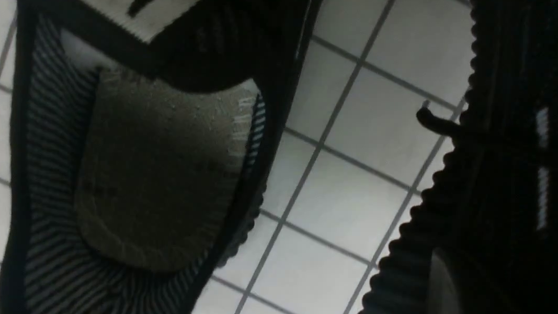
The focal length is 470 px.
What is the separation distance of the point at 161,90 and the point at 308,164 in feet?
0.243

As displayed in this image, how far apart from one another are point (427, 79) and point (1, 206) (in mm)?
210

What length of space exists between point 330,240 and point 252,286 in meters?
0.045

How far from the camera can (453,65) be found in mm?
211

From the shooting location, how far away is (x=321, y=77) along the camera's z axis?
0.214 m

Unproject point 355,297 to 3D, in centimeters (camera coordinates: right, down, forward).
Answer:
(3.7, 6.9, 23.2)

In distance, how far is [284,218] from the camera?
226 mm

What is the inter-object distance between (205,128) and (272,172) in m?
0.038

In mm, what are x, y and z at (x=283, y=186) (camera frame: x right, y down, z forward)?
(2, 14, 223)

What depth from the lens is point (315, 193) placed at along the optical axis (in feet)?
0.733

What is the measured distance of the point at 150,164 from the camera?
20.7 centimetres

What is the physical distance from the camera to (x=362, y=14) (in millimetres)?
209

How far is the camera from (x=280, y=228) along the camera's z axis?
0.227 m

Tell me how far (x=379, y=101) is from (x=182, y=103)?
8.8 centimetres

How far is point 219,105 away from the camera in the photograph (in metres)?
0.208

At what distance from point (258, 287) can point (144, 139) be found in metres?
0.091

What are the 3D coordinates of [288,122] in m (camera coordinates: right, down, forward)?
(0.004, -0.016, 0.218)

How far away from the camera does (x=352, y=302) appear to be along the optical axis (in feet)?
0.763
